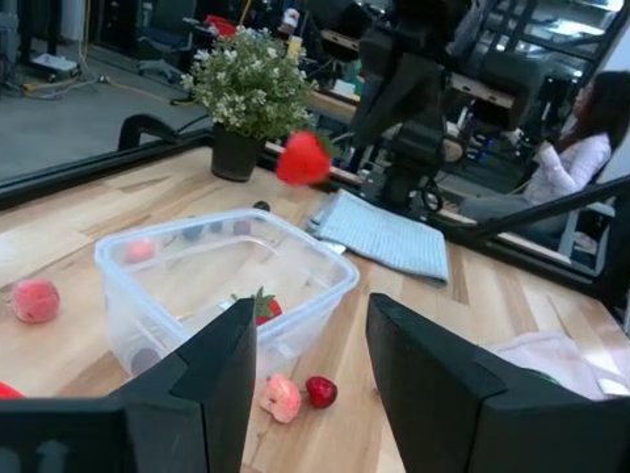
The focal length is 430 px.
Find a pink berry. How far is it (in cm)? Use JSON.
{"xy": [34, 301], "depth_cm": 29.6}
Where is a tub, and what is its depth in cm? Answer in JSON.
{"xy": [227, 284], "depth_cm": 39.9}
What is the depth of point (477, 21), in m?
0.302
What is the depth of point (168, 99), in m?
4.551
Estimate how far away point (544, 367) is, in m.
0.418
